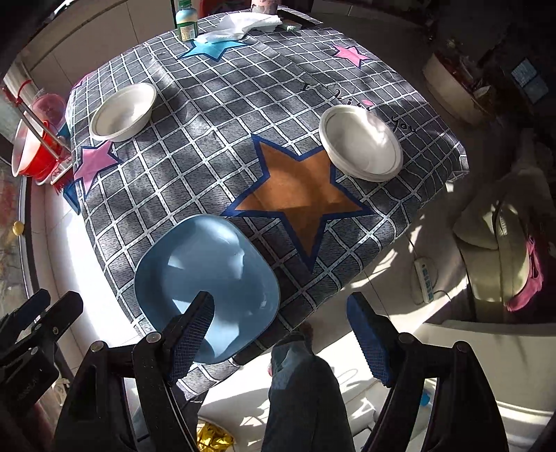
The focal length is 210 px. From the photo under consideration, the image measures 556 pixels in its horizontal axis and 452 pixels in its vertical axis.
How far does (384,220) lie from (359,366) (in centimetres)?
78.8

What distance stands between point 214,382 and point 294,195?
0.259m

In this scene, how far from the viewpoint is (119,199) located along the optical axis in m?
0.238

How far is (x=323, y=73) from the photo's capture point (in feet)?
1.121

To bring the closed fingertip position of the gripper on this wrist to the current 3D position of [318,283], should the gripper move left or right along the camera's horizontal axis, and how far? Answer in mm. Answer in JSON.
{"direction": "right", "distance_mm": 45}

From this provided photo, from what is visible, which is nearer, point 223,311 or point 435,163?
point 223,311

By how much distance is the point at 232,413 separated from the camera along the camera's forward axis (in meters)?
0.658

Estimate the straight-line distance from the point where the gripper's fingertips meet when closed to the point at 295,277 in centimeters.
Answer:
12.3

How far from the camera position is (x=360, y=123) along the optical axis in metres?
0.287

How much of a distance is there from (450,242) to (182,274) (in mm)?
1279

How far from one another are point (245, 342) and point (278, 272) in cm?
9.0

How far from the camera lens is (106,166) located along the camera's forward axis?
0.800 ft

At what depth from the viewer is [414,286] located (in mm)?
857

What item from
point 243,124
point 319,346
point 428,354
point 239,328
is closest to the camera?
point 428,354

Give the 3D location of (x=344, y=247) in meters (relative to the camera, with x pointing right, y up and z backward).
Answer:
(0.081, -0.013, -0.262)

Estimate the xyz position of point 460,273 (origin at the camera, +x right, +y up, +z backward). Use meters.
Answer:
(1.045, -0.206, -0.905)

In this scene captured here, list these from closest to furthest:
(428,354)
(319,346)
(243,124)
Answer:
1. (428,354)
2. (243,124)
3. (319,346)

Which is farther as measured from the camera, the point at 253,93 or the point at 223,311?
the point at 253,93

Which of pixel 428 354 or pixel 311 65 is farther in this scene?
pixel 311 65

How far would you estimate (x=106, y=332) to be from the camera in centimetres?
64.5

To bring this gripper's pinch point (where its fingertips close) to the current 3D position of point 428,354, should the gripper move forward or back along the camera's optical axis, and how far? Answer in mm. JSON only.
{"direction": "back", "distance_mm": 69}

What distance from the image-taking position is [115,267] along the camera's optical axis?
0.217 metres

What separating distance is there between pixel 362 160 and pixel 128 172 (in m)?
0.355

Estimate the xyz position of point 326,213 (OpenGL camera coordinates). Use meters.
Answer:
(0.061, 0.031, -0.273)

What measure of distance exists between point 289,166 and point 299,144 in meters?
0.044

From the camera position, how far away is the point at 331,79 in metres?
0.338

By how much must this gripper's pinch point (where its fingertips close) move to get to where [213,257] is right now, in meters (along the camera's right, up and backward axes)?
(-0.072, 0.015, -0.094)
